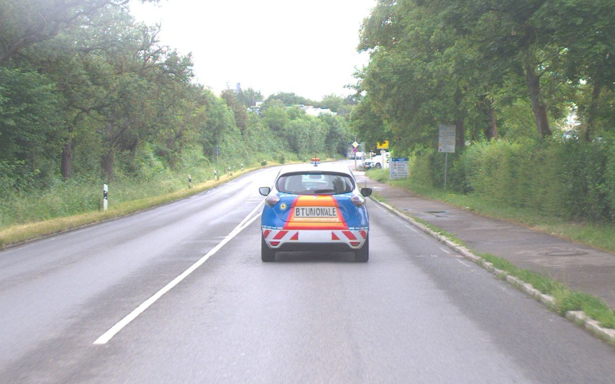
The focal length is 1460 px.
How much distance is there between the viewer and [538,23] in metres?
35.3

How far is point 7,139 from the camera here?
48944 mm

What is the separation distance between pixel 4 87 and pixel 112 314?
33.6 m

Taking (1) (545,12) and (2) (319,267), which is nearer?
(2) (319,267)

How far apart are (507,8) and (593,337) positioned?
74.2ft

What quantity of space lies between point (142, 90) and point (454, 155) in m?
19.7

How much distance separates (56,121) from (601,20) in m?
26.0

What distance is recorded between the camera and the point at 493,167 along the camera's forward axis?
179 ft

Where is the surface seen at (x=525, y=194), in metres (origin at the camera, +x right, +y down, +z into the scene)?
(6.79, 0.09, 45.33)

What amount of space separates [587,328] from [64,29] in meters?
33.3

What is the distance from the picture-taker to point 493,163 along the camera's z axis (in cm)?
5427

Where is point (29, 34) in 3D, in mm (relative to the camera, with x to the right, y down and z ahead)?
(-8054, -4531, 42239)

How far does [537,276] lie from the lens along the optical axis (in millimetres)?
18267

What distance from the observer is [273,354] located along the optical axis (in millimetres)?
11593

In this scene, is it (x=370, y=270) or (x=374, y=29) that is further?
(x=374, y=29)

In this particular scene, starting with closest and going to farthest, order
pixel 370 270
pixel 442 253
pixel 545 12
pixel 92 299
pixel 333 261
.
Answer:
pixel 92 299
pixel 370 270
pixel 333 261
pixel 442 253
pixel 545 12

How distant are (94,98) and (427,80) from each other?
49.8ft

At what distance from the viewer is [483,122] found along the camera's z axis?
225 feet

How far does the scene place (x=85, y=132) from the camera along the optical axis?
64.5 m

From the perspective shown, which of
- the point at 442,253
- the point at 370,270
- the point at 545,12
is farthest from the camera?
the point at 545,12

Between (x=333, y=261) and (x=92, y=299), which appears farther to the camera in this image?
(x=333, y=261)

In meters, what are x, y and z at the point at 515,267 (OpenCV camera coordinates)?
(2.92, 1.05, 20.34)

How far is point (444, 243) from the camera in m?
27.7
